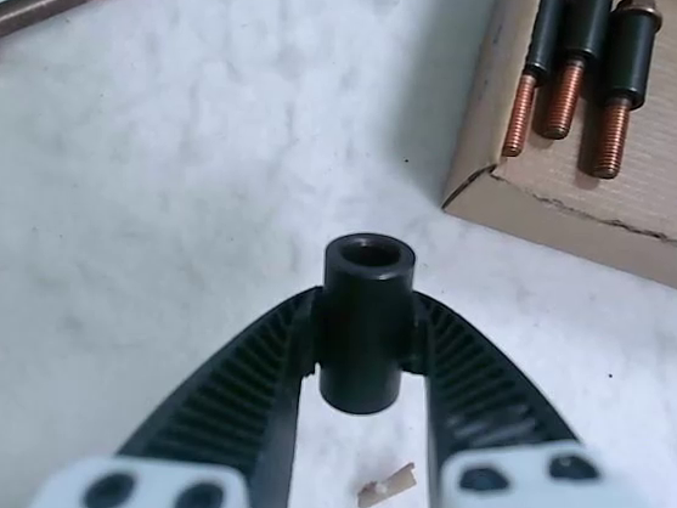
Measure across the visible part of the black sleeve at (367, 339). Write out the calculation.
True span ≈ 4.2 cm
Opposite edges: (367, 233), (367, 415)
Span in the image = 415 − 233 = 182 px
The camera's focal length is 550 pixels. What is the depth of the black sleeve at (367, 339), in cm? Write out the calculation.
Depth = focal length × true span / span in the image = 550 × 4.2 / 182 = 12.7 cm
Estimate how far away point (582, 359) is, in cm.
19.6
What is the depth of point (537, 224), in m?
0.183
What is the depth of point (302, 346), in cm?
11.6
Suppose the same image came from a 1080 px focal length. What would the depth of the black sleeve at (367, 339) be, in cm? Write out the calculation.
Depth = focal length × true span / span in the image = 1080 × 4.2 / 182 = 24.9 cm
